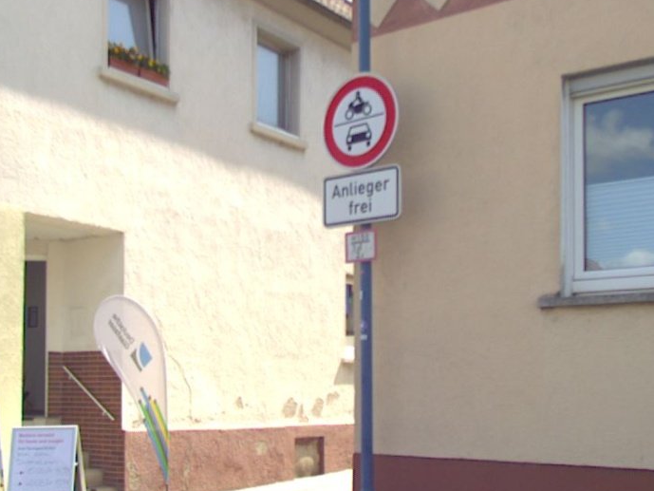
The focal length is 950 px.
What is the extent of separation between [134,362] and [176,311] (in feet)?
3.99

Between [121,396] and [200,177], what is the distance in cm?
304

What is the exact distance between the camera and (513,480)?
18.8 feet

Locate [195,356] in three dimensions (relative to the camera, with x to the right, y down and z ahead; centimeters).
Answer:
(-167, 136, 1178)

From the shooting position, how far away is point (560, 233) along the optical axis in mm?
5755

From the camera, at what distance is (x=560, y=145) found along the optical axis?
5.84m

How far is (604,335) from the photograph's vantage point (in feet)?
18.2

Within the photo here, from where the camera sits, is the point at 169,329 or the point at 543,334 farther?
the point at 169,329

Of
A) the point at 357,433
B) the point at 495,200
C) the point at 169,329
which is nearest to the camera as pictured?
the point at 495,200

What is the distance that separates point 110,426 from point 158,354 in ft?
3.34

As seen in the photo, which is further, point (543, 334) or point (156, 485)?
point (156, 485)

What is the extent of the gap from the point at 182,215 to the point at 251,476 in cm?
352

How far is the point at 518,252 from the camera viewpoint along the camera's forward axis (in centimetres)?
588

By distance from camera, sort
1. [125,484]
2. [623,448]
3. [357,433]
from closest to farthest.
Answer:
1. [623,448]
2. [125,484]
3. [357,433]

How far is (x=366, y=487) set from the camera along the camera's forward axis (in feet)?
41.7

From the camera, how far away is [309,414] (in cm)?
1385

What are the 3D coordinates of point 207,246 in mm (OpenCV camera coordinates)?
(-1551, 6, 12197)

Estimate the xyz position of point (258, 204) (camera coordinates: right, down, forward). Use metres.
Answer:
(-0.96, -0.54, 13.19)

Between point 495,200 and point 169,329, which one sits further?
point 169,329

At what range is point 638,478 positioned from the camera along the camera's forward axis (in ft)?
17.6

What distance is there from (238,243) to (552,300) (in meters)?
7.50

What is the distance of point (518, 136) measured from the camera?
601cm

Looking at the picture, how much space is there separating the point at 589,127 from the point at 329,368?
8.95 metres
